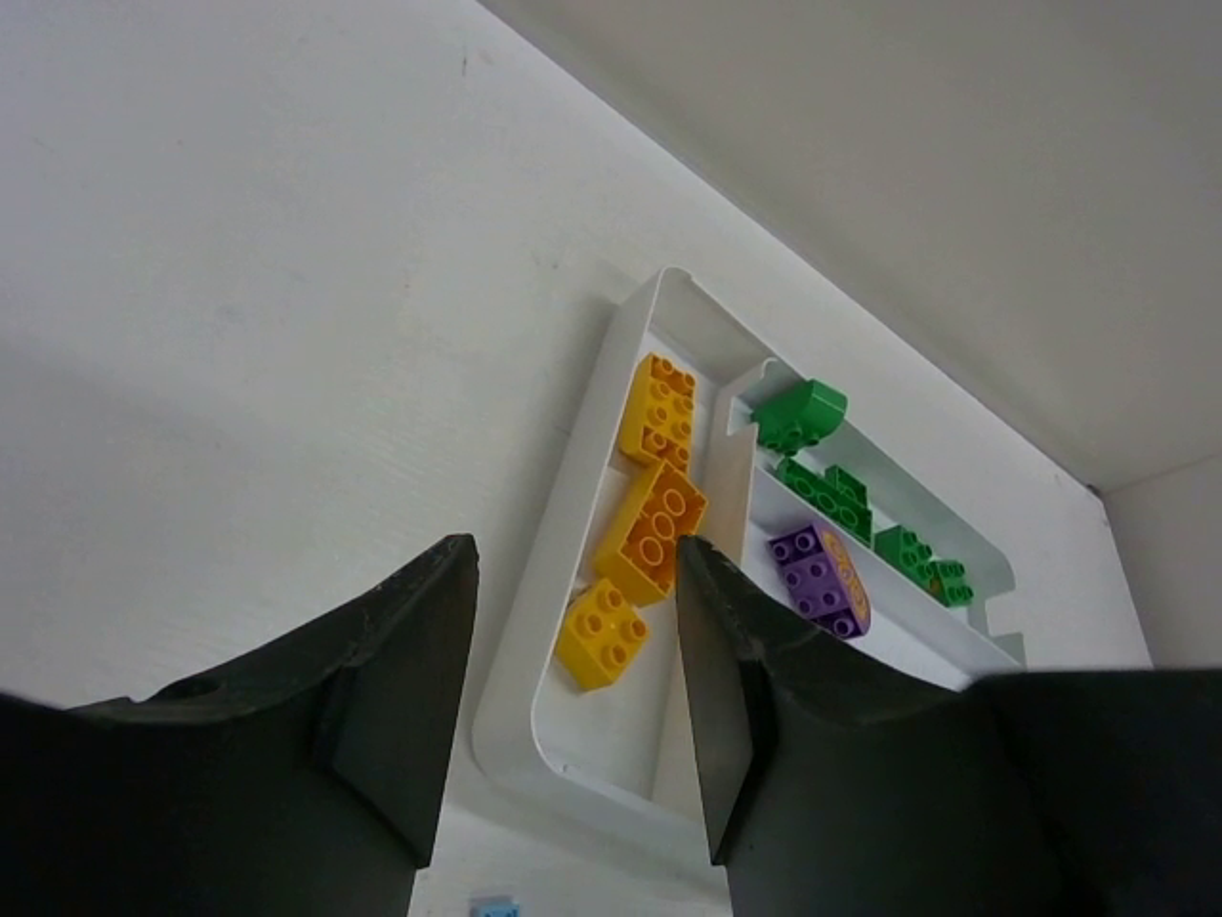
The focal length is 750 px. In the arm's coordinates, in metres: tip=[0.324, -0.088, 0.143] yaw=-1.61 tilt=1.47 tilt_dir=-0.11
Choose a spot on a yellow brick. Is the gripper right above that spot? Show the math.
Yellow brick: at (604, 631)
Going straight down, the gripper lands at: (344, 699)
Gap right in the image: about 0.092 m
Gap up in the image: about 0.038 m
Image right, in the arm's axes = (cos(yaw), sin(yaw)) = (cos(-1.61), sin(-1.61)) = (-0.039, -0.999)
Image up, in the arm's axes = (-sin(yaw), cos(yaw)) = (0.999, -0.039)
Move = gap right * image right + gap up * image up = 0.092 * (-0.039, -0.999) + 0.038 * (0.999, -0.039) = (0.034, -0.093) m
Target = tip + move = (0.324, -0.088) + (0.034, -0.093) = (0.358, -0.181) m
Distance to move = sqrt(0.034^2 + (-0.093)^2) = 0.099 m
Lined up (within 0.02 m)? 0.099 >= 0.02, so no
